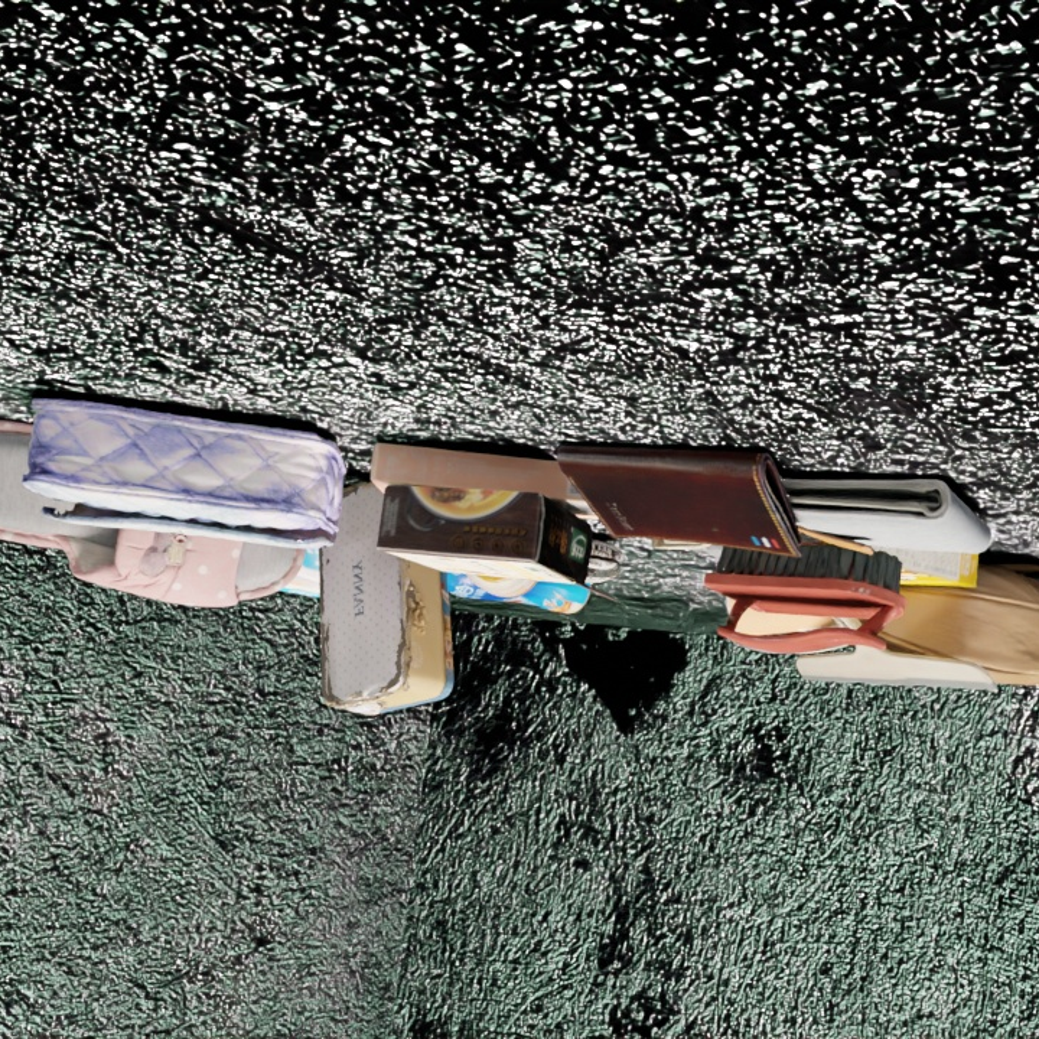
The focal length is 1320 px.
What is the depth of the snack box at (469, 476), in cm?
85.7
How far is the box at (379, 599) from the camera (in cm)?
99.0
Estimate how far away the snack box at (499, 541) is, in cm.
82.8
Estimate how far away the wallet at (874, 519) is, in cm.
78.5
